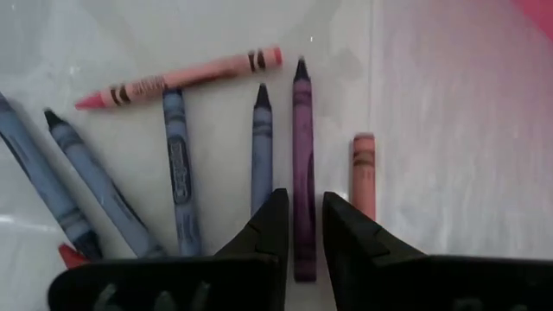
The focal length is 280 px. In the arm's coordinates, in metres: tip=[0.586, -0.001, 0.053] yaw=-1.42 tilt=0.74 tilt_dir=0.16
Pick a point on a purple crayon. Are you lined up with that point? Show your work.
Purple crayon: pixel (301, 130)
Spot straight below the gripper: (304, 203)
Offset right in the image ≈ -0.001 m
Offset up in the image ≈ 0.027 m
Image right, in the arm's axes = (cos(yaw), sin(yaw)) = (cos(-1.42), sin(-1.42)) = (0.150, -0.989)
Image up, in the arm's axes = (-sin(yaw), cos(yaw)) = (0.989, 0.150)
Move = offset right · image right + offset up · image up = -0.001 · (0.150, -0.989) + 0.027 · (0.989, 0.150) = (0.027, 0.005) m
Target = tip + move = (0.586, -0.001) + (0.027, 0.005) = (0.613, 0.004) m
Distance to move = √(0.027² + 0.005²) = 0.027 m
Lined up (within 0.02 m)? 0.027 ≥ 0.02, so no
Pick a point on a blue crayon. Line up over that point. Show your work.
Blue crayon: pixel (262, 148)
Spot straight below the gripper: (304, 203)
Offset right in the image ≈ -0.016 m
Offset up in the image ≈ 0.021 m
Image right, in the arm's axes = (cos(yaw), sin(yaw)) = (cos(-1.42), sin(-1.42)) = (0.150, -0.989)
Image up, in the arm's axes = (-sin(yaw), cos(yaw)) = (0.989, 0.150)
Move = offset right · image right + offset up · image up = -0.016 · (0.150, -0.989) + 0.021 · (0.989, 0.150) = (0.018, 0.019) m
Target = tip + move = (0.586, -0.001) + (0.018, 0.019) = (0.604, 0.018) m
Distance to move = √(0.018² + 0.019²) = 0.026 m
Lined up to begin with (within 0.02 m)? 0.026 ≥ 0.02, so no
